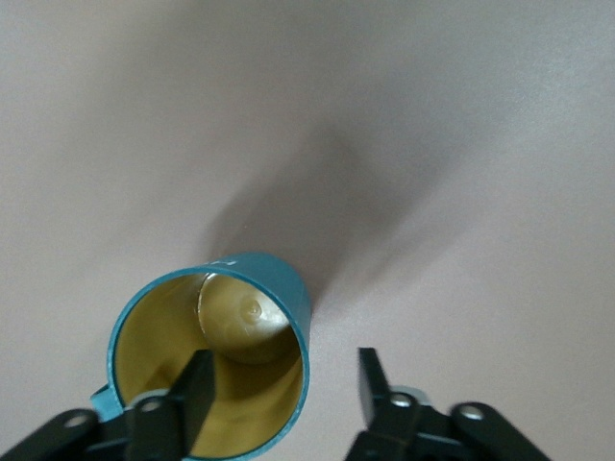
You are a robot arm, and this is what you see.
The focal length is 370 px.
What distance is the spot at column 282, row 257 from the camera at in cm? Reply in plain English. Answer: Looks like 23.8 centimeters.
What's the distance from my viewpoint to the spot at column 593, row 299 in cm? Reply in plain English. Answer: I'd estimate 23.4 centimeters.
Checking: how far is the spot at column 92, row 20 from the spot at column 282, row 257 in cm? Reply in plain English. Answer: That's roughly 19.6 centimeters.
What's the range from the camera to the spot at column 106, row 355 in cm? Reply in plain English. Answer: Around 24.6 centimeters.
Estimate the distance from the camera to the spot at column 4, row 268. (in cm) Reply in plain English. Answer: That's 24.3 centimeters.
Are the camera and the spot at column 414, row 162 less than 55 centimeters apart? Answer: yes
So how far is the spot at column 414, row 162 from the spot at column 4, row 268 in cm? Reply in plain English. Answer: Approximately 27.6 centimeters.
